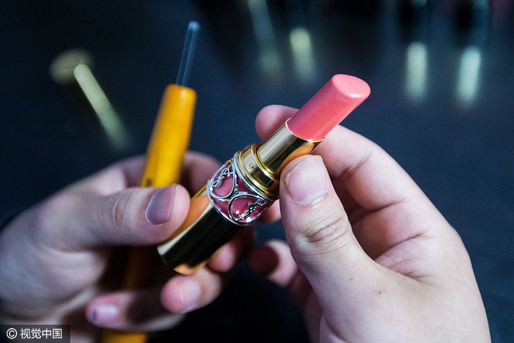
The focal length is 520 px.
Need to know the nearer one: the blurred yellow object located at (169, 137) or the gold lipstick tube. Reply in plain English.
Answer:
From the camera's viewpoint, the closer of the blurred yellow object located at (169, 137) and the gold lipstick tube is the gold lipstick tube.
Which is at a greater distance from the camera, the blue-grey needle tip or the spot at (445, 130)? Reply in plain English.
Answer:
Out of the blue-grey needle tip and the spot at (445, 130), the one further from the camera is the spot at (445, 130).
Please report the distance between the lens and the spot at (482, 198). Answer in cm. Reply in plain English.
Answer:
From the viewpoint of this photo, the spot at (482, 198) is 23 cm away.
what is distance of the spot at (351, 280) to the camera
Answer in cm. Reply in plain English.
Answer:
The spot at (351, 280) sits 15 cm from the camera.
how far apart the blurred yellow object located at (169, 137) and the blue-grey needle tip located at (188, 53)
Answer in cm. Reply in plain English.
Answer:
The 3D distance between the blurred yellow object located at (169, 137) and the blue-grey needle tip located at (188, 53) comes to 3 cm.
